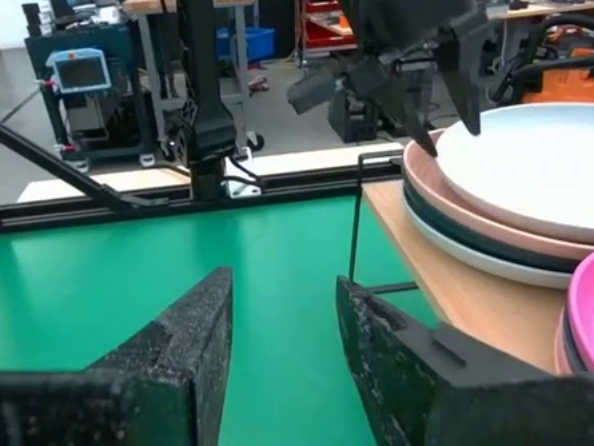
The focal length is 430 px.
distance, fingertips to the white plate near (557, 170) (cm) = 33
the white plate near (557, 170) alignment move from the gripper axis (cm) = 24 to the right, 3 down
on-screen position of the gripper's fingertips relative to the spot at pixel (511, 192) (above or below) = below
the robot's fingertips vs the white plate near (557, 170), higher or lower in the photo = lower
